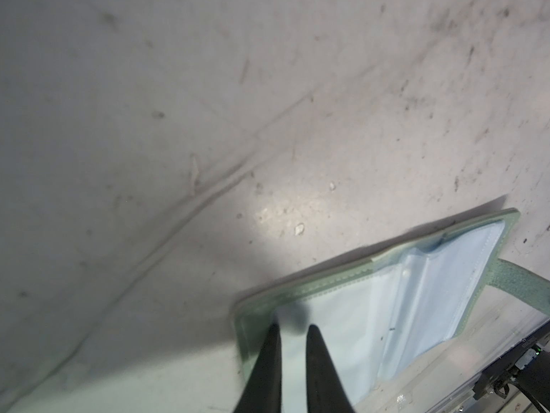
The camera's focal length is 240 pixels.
Query: Which one's nearer, the surface at (x=422, y=218) or the surface at (x=339, y=81)?
Result: the surface at (x=339, y=81)
Query: What is the depth value of the surface at (x=505, y=126)?
Result: 9.3 centimeters
Query: farther from camera: the surface at (x=414, y=321) than the surface at (x=473, y=299)?
Result: nope
Query: How far apart, point to point, are the surface at (x=473, y=299) and the surface at (x=505, y=126)?
Result: 11.9 centimeters
Query: How much distance lies between the surface at (x=422, y=218) and the surface at (x=300, y=110), point to point?
Result: 7.4 centimeters
Query: Estimate the distance from the camera to the surface at (x=95, y=366).
Result: 7.8 centimeters
Query: Quick check: how far is the surface at (x=339, y=81) from the surface at (x=95, y=366)?
Result: 10.4 centimeters
Query: The surface at (x=300, y=110): less than 3 centimeters from camera?
Result: nope
